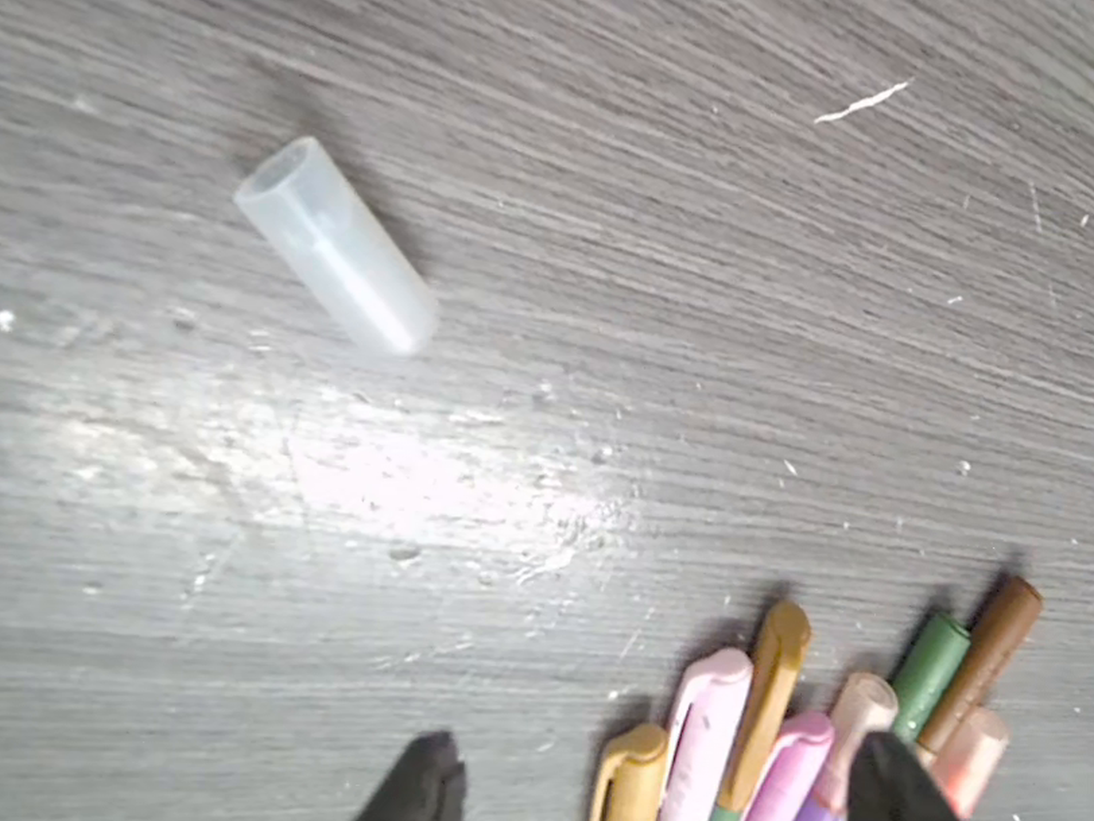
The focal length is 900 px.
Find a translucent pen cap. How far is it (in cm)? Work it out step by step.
Location: (305, 206)
Edges: (265, 159), (422, 348)
Apparent size = √((422 - 265)² + (348 - 159)²) = 246 px
Physical size ≈ 4.0 cm
Depth = focal length × physical size / apparent size = 900 × 4.0 / 246 = 14.6 cm
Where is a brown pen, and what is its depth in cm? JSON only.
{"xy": [636, 758], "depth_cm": 22.5}
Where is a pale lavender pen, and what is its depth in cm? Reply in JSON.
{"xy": [807, 730], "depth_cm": 25.4}
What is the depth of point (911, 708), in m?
0.268
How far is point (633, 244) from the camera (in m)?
0.182
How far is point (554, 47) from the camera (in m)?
0.160
